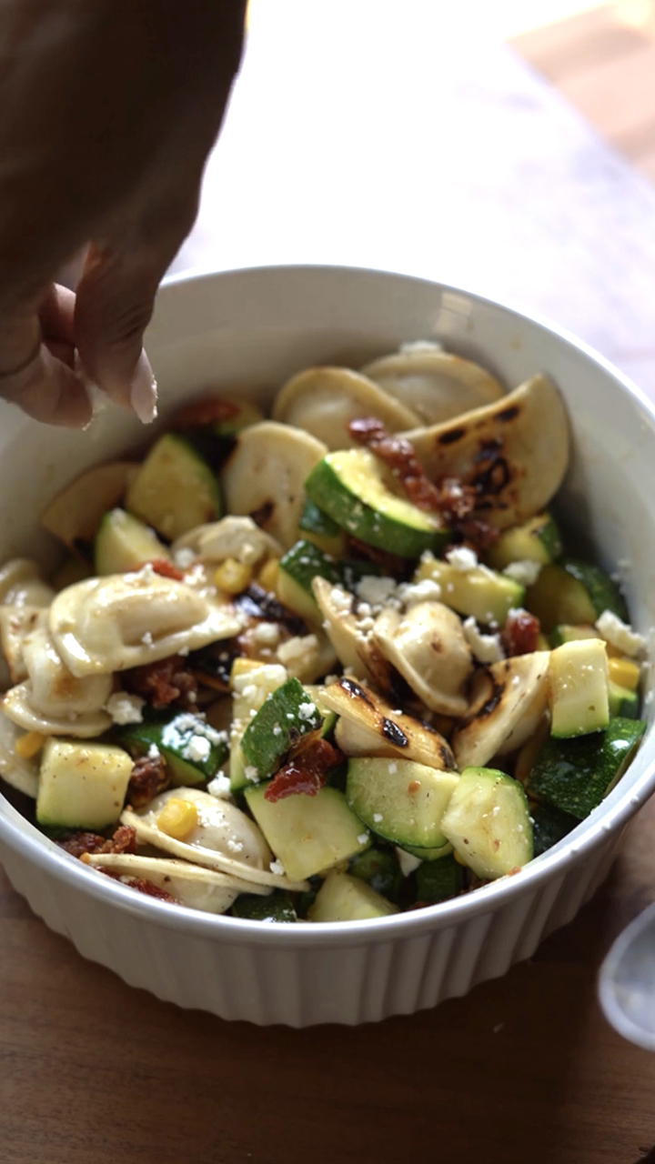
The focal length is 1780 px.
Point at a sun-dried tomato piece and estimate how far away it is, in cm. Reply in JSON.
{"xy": [397, 461], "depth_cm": 47.7}
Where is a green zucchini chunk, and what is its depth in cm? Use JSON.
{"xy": [372, 504], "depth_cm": 45.5}
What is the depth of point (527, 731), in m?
0.421
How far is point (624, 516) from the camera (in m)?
0.462
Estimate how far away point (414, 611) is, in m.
0.442
